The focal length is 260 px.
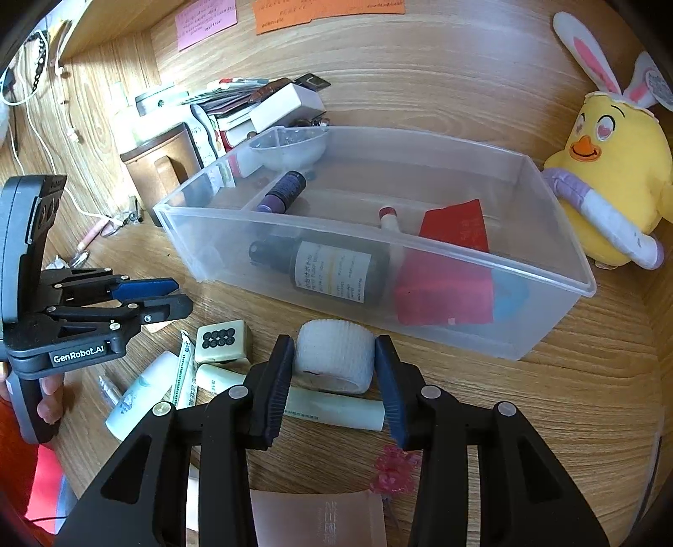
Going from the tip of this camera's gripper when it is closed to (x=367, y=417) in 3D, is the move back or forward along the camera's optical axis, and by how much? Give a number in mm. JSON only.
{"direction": "back", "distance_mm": 22}

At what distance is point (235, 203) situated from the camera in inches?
8.73

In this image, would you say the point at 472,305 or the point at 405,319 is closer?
the point at 472,305

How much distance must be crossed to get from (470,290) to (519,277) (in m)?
0.02

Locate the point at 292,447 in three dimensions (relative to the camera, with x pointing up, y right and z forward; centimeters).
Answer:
(-8.6, -2.0, 11.1)

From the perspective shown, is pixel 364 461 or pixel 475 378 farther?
pixel 475 378

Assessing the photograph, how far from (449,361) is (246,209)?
0.708 ft

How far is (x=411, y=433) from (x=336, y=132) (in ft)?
0.79

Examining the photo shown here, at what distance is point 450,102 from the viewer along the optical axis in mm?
235

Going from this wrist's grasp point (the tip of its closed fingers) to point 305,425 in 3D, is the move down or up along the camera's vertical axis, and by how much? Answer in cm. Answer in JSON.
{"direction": "down", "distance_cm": 4.0}

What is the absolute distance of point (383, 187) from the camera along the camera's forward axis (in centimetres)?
24.5

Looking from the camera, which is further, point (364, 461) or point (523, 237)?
point (523, 237)

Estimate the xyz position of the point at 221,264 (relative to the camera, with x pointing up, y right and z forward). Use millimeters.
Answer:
(11, -78, 171)

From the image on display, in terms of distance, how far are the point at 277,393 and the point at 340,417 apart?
4.4 centimetres

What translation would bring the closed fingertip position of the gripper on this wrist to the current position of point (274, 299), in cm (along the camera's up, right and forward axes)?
(2.2, -4.2, 5.2)

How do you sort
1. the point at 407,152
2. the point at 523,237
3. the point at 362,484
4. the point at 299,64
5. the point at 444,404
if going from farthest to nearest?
the point at 299,64 → the point at 407,152 → the point at 523,237 → the point at 362,484 → the point at 444,404

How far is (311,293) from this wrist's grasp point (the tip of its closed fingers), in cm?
4.0

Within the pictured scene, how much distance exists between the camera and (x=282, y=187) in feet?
0.78

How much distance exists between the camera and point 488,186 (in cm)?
19.5

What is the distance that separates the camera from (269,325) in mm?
167

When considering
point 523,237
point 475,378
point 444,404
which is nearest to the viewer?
point 444,404

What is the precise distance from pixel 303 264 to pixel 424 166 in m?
0.16

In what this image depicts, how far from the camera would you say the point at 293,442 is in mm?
114

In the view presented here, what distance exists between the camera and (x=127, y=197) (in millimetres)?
362

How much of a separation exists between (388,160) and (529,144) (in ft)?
0.66

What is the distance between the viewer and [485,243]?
5.44 inches

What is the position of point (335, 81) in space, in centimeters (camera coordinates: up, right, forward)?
(25.9, 0.5, 26.9)
